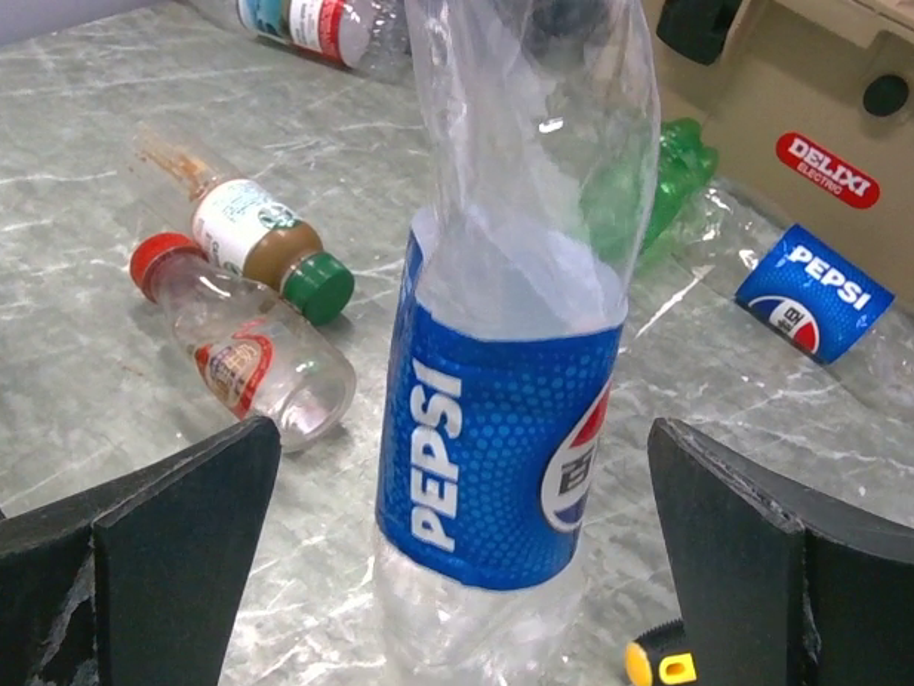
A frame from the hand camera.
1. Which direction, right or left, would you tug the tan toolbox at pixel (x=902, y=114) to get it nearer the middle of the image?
left
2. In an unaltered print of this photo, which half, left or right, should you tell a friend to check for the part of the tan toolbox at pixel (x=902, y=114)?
right
